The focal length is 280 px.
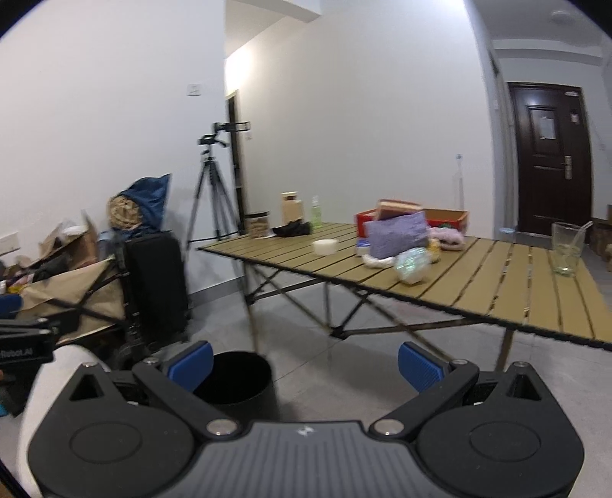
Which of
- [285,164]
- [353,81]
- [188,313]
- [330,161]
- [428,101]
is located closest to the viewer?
[188,313]

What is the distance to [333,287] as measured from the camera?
1.817 metres

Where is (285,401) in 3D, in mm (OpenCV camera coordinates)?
(-69, 417, 882)

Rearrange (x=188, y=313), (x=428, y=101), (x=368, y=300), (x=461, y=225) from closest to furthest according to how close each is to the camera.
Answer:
1. (x=368, y=300)
2. (x=461, y=225)
3. (x=188, y=313)
4. (x=428, y=101)

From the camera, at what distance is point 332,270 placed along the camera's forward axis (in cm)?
58.9

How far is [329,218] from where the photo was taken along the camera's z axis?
2.615 meters

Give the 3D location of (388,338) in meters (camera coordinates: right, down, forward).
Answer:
(0.358, 0.272, 1.188)

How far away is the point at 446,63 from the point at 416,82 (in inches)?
11.49

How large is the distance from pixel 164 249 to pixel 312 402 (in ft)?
2.948

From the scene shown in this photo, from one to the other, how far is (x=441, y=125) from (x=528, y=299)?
175.0 cm

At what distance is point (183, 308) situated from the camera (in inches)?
49.21

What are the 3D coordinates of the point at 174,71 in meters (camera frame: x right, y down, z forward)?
(-0.810, -1.247, 1.264)

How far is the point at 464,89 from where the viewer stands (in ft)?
4.577

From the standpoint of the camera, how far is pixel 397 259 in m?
0.482

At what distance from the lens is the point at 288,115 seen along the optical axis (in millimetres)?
2594

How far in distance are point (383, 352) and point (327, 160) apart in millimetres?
1904

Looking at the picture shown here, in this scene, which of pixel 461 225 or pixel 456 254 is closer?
pixel 456 254

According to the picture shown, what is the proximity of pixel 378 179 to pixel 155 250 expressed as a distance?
1.716 meters

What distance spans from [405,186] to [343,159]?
2.061ft

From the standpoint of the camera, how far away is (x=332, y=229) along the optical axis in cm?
105.4

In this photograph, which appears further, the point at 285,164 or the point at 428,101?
the point at 285,164

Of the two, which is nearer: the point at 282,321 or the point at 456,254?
the point at 456,254

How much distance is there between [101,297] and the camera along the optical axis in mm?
859
